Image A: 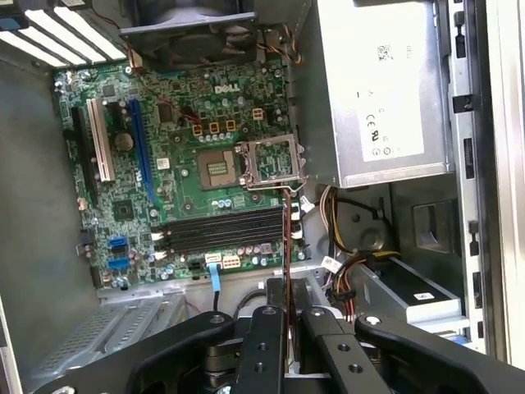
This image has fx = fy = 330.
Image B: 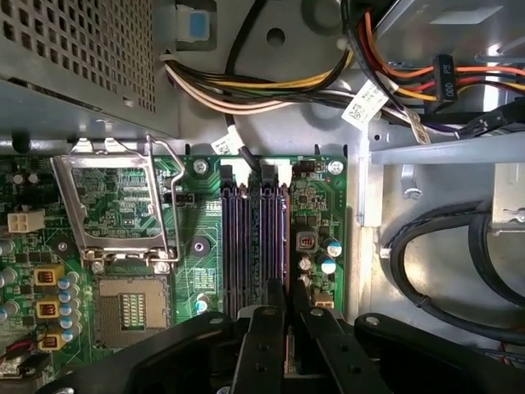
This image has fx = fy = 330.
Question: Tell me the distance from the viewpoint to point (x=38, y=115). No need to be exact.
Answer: 95 mm.

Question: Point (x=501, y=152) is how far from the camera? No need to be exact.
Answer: 79 mm.

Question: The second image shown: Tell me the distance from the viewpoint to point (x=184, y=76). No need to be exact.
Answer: 156 mm.

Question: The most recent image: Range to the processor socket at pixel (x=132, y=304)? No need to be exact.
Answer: 179 mm.

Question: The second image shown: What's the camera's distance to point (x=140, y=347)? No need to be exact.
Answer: 91 mm.

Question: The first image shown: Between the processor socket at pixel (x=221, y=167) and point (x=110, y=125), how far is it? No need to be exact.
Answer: 127 mm.

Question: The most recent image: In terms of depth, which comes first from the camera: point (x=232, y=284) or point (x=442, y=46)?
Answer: Point (x=442, y=46).

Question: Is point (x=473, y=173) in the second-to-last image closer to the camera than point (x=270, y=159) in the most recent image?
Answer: No.

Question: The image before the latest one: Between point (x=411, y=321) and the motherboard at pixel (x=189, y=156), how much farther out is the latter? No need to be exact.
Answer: 122 mm.

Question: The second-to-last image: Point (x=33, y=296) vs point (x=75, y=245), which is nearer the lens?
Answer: Point (x=33, y=296).

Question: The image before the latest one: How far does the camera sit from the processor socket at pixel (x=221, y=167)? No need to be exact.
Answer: 355 mm.

